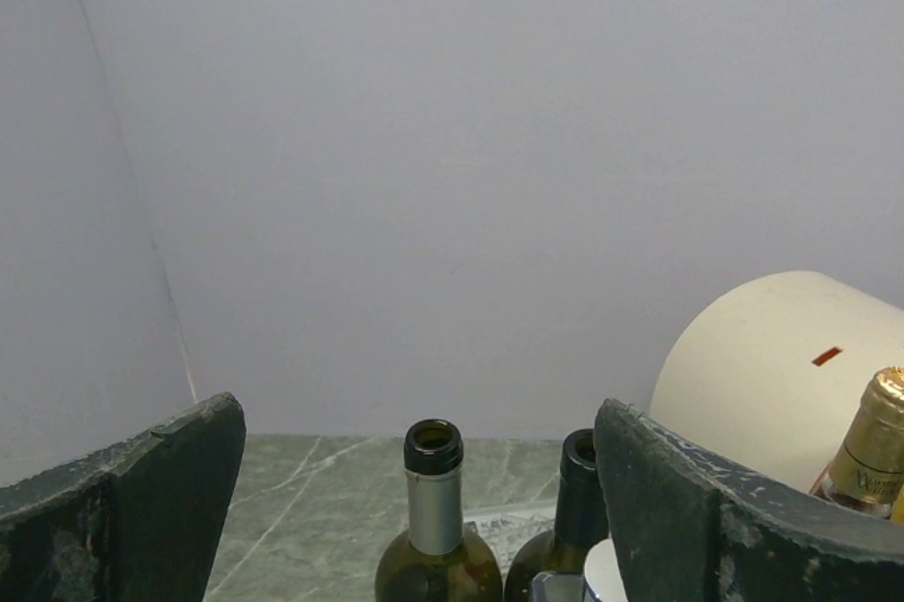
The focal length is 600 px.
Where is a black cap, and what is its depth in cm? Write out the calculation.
Pixel: (432, 452)
Opposite edges: (404, 447), (461, 447)
Span in the image = 461 − 404 = 57 px
Physical span ≈ 2.7 cm
Depth = focal length × physical span / span in the image = 600 × 2.7 / 57 = 28.4 cm
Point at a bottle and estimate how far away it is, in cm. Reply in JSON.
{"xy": [436, 584], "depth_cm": 31.9}
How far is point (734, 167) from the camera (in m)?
0.558
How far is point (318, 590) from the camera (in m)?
0.549
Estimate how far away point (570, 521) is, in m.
0.295
